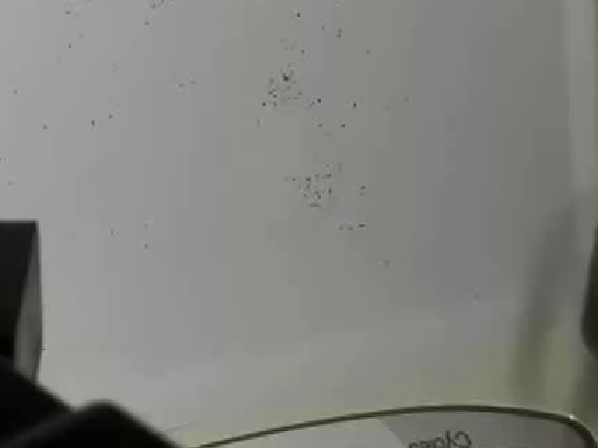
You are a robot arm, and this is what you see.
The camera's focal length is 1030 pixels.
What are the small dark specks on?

The small dark specks are scattered on the pale grey surface.

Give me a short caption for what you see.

Speckled pale surface above a dark-rimmed object

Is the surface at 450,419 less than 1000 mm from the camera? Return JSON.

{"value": true}

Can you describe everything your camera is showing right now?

Most of my view is a plain, pale grey surface scattered with small dark specks. Dark, blurry shapes come in at the left and right edges. At the bottom there's part of a pale object with a dark, curved rim and some handwriting-like marks on it.

